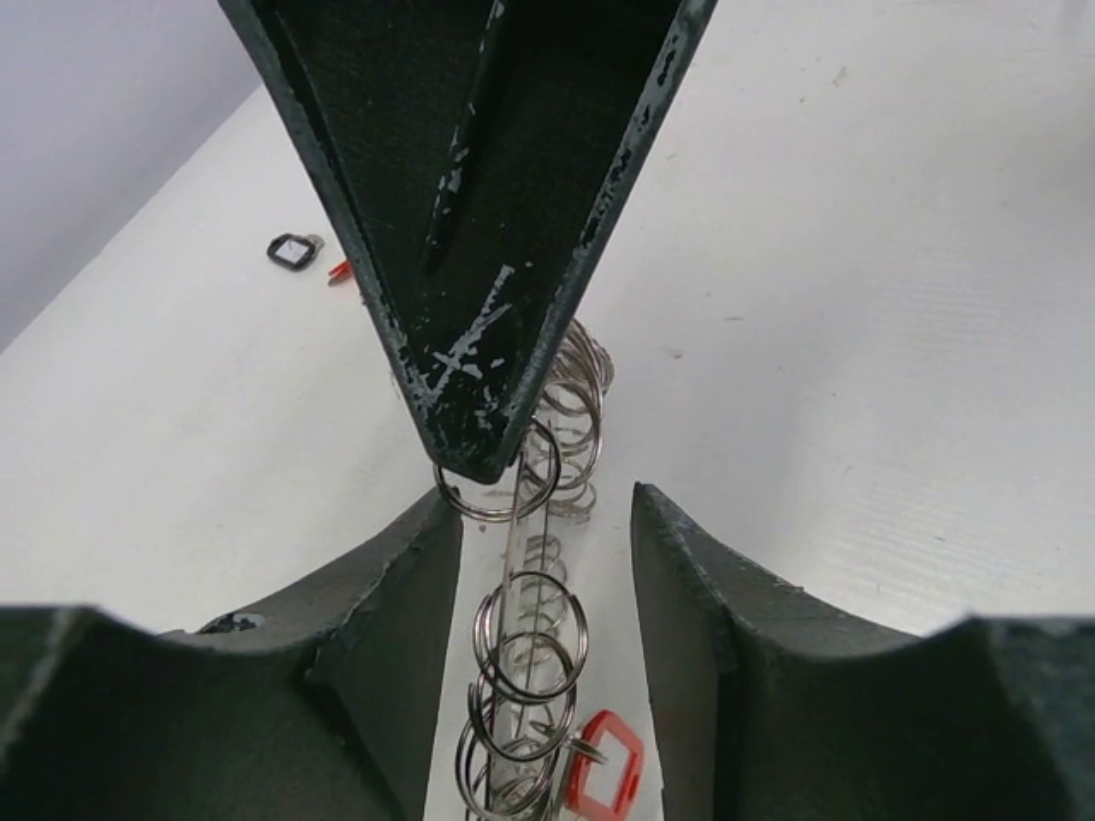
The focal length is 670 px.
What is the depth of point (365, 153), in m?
0.10
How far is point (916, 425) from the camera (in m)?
0.24
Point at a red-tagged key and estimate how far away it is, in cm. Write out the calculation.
Pixel: (603, 794)
Endpoints: (576, 758), (639, 778)
Apparent size = sqrt((639 - 576)^2 + (778 - 758)^2) = 66 px
True size: about 2.1 cm
Depth = focal length * true size / apparent size = 670 * 2.1 / 66 = 21.3 cm
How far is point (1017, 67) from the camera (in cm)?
32.2
